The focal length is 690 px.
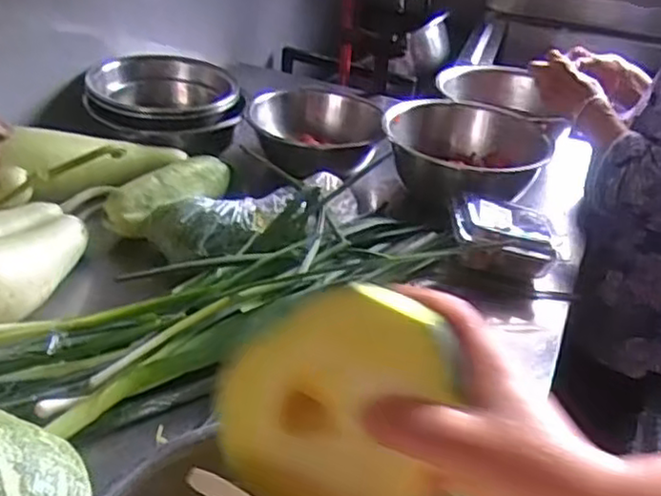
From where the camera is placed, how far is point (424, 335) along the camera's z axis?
332 mm

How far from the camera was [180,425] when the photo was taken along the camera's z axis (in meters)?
0.629

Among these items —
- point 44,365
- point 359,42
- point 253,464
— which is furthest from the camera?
point 359,42

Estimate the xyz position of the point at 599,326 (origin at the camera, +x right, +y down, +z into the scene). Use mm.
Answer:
(373, 109, 960)

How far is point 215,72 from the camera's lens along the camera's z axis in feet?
3.670

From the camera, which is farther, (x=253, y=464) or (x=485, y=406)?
(x=253, y=464)

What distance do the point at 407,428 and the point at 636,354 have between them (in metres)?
0.738

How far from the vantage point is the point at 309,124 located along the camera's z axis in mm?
1116

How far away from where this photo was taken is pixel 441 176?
891 mm

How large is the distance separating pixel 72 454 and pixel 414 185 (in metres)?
0.598

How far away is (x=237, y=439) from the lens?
1.153 feet

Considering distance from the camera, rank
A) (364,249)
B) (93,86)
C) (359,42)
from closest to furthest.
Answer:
(364,249) → (93,86) → (359,42)

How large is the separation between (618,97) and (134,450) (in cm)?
94.7

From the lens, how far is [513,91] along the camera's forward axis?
4.325 ft

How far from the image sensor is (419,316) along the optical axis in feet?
1.084

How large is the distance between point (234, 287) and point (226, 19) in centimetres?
106.3

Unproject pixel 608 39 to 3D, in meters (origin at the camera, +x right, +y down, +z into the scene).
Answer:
(0.819, -0.615, 2.046)

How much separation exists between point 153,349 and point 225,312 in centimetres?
7.4

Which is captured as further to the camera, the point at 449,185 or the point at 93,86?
the point at 93,86

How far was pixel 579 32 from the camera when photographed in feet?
6.776

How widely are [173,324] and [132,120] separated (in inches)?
16.67

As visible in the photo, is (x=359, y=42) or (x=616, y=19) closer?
(x=359, y=42)

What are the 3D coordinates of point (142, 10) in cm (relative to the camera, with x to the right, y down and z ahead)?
(-39.9, -50.4, 147.3)
